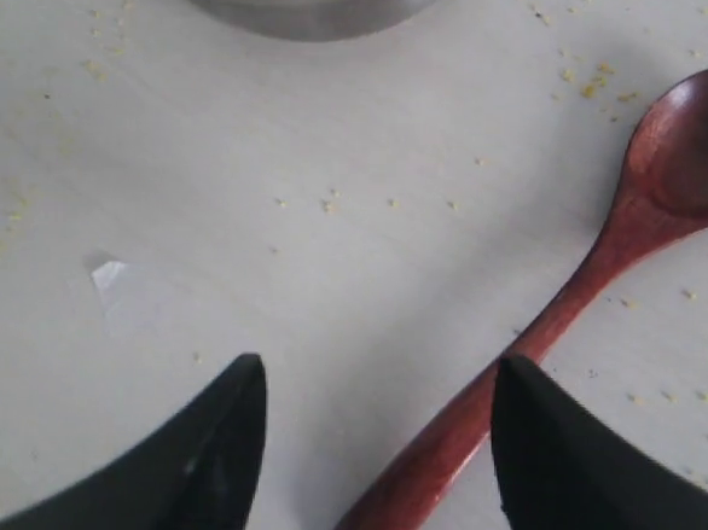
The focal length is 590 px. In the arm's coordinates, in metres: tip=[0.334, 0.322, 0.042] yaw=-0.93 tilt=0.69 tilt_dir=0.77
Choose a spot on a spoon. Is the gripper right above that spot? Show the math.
Spoon: pixel (698, 153)
Where the gripper would land: (396, 407)
Gap right in the image ≈ 0.089 m
Gap up in the image ≈ 0.072 m
Image right, in the arm's axes = (cos(yaw), sin(yaw)) = (cos(-0.93), sin(-0.93)) = (0.598, -0.802)
Image up, in the arm's axes = (-sin(yaw), cos(yaw)) = (0.802, 0.598)
Move = gap right × image right + gap up × image up = 0.089 × (0.598, -0.802) + 0.072 × (0.802, 0.598) = (0.111, -0.028) m
Goal = tip + move = (0.334, 0.322) + (0.111, -0.028) = (0.445, 0.294) m
Distance to move = √(0.111² + (-0.028)²) = 0.114 m
Lined up (within 0.02 m)? 0.114 ≥ 0.02, so no
